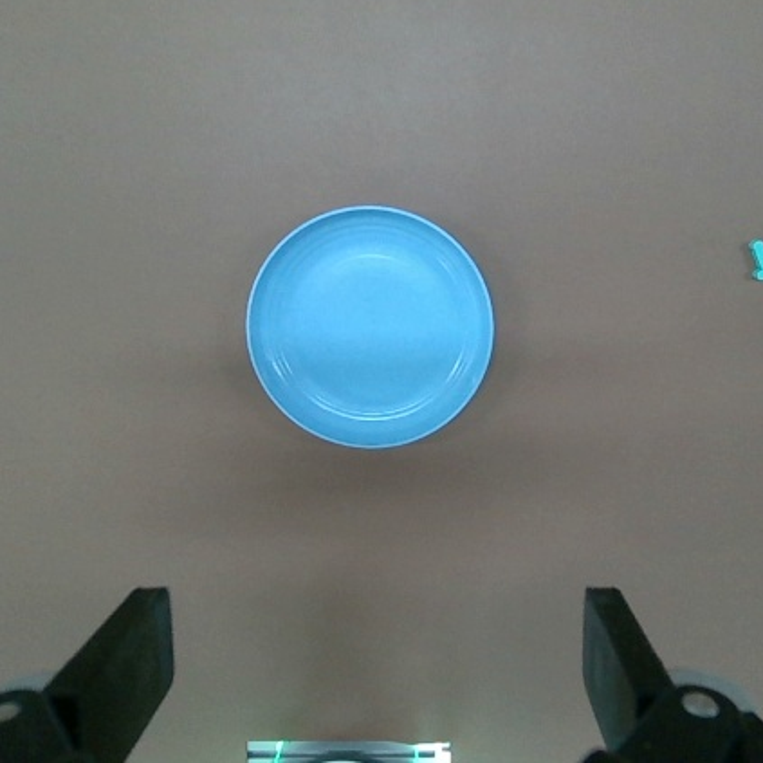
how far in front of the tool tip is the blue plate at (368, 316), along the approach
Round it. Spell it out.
sixteen inches
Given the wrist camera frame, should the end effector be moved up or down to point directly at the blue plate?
up
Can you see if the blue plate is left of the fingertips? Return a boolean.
true
